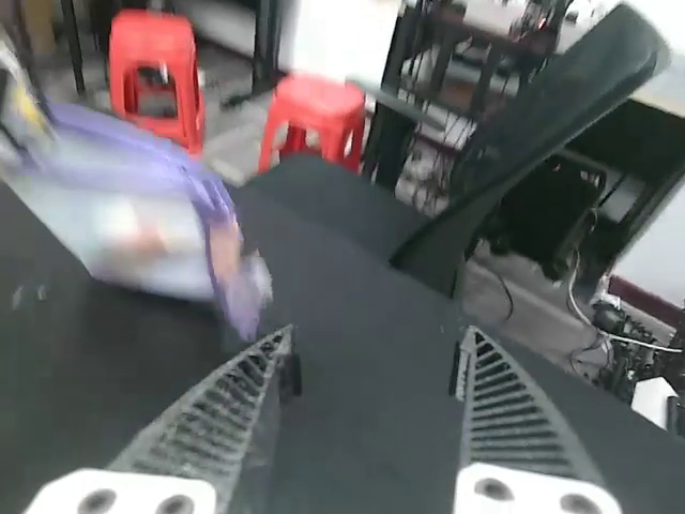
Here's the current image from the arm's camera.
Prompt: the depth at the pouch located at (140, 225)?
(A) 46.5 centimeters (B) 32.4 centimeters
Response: B

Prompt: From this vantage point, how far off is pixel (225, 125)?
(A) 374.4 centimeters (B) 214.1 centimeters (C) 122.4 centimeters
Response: B

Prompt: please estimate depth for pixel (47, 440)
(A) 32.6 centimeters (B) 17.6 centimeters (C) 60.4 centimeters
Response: A

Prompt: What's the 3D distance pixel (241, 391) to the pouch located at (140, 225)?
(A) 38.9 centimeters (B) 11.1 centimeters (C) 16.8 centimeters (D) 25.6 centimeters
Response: D

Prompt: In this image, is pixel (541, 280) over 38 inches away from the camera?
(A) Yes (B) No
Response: A

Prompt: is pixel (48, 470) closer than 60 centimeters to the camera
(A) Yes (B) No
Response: A

